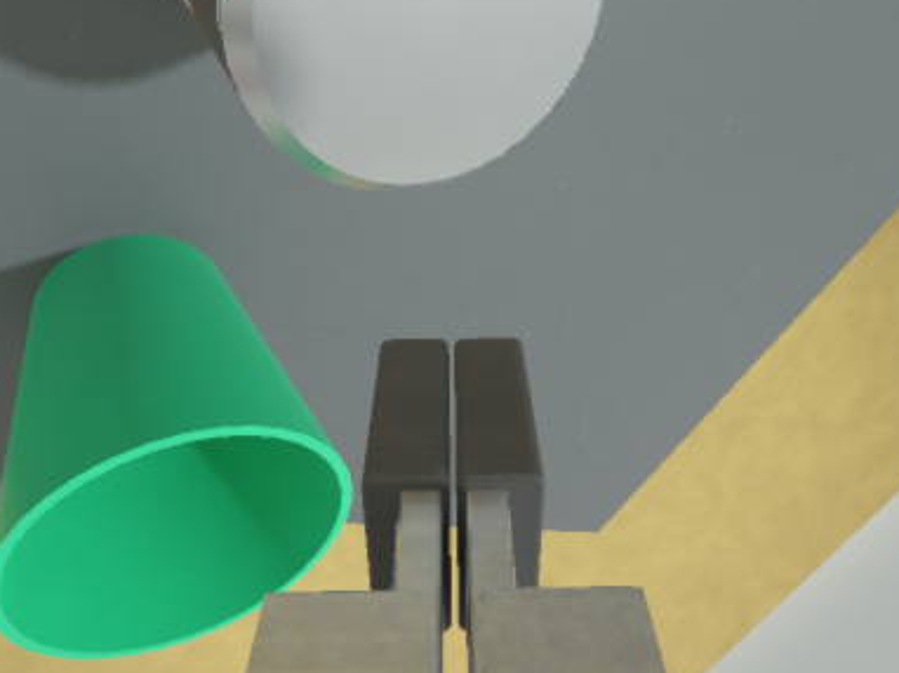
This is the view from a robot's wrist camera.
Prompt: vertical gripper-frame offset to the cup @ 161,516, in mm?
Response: 118 mm down.

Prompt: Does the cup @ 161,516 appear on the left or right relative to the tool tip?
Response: Easy: left.

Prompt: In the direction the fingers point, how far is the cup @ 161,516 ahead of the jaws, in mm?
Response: Looks like 92 mm.

